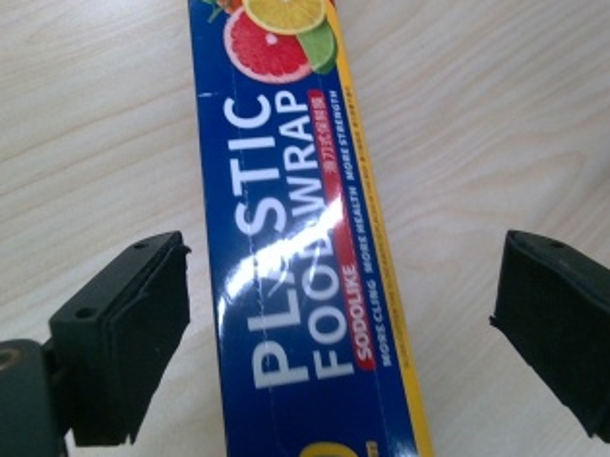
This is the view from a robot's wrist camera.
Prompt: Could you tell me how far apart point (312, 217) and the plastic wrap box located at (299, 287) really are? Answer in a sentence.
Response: From point (312, 217) to the plastic wrap box located at (299, 287) it is 2.1 cm.

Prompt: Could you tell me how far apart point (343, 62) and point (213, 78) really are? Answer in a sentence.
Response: From point (343, 62) to point (213, 78) it is 4.4 cm.

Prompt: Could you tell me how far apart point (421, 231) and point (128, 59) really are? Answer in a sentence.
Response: From point (421, 231) to point (128, 59) it is 15.1 cm.

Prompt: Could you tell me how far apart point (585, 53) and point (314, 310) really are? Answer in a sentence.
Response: From point (585, 53) to point (314, 310) it is 23.1 cm.

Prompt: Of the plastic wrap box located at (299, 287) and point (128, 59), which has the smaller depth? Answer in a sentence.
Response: In this photo, of the plastic wrap box located at (299, 287) and point (128, 59), the one closer to the camera is the plastic wrap box located at (299, 287).

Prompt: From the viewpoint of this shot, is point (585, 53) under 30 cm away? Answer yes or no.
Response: Yes

